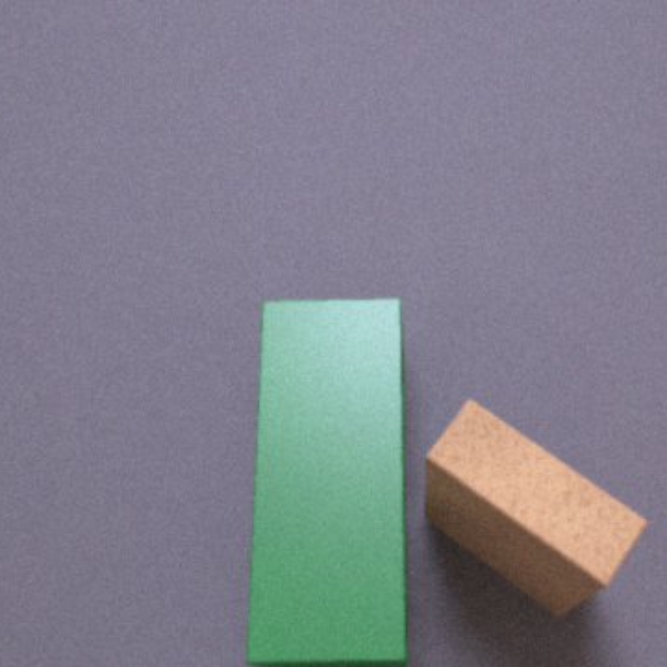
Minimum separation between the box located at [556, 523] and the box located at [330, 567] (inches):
0.3
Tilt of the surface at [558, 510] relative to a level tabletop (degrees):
0
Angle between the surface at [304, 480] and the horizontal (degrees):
0
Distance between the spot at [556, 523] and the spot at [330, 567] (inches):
3.8
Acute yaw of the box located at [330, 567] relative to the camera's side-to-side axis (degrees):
89
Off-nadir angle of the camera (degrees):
22
